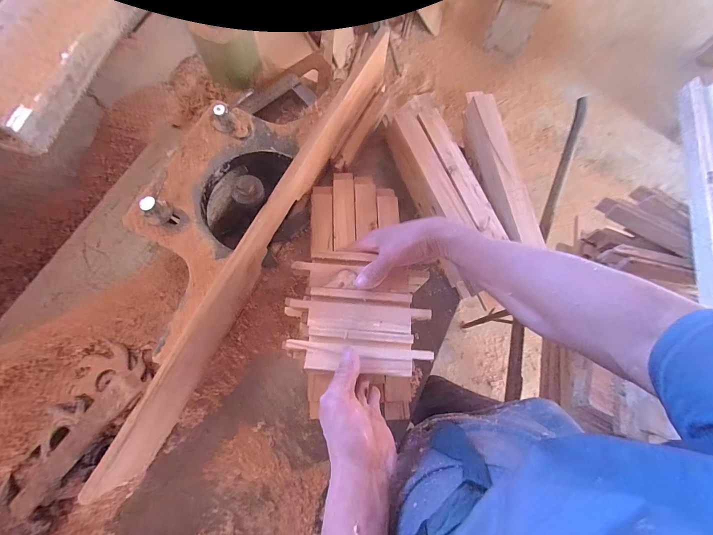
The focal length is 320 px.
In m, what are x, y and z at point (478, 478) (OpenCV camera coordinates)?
(0.109, 0.189, 0.285)

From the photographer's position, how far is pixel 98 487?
0.38 metres

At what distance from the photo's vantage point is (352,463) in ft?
0.96

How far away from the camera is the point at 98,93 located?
107.8 cm

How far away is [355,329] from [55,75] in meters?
0.35

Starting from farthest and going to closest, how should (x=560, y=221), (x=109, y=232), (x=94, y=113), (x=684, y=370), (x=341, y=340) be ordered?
(x=560, y=221)
(x=94, y=113)
(x=109, y=232)
(x=341, y=340)
(x=684, y=370)

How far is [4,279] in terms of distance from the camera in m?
1.02

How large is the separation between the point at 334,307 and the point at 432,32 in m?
1.88

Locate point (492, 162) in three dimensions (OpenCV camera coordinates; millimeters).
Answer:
(238, -185, 559)

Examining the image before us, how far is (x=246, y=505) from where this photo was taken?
0.48m

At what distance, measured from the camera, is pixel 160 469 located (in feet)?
1.60

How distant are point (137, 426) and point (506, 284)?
19.04 inches

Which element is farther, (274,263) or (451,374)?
(451,374)

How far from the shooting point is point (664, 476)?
0.19 m

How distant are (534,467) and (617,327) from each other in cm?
13.8

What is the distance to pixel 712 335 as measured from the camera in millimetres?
227

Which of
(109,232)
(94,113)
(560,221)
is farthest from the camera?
(560,221)

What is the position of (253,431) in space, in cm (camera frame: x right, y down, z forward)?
(-16.1, 25.7, 49.9)

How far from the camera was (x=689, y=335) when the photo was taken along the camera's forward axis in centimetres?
23.9

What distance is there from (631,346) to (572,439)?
0.10 metres

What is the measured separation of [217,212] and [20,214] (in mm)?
907

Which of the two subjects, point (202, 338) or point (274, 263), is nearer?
point (202, 338)

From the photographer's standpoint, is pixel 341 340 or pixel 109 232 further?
pixel 109 232
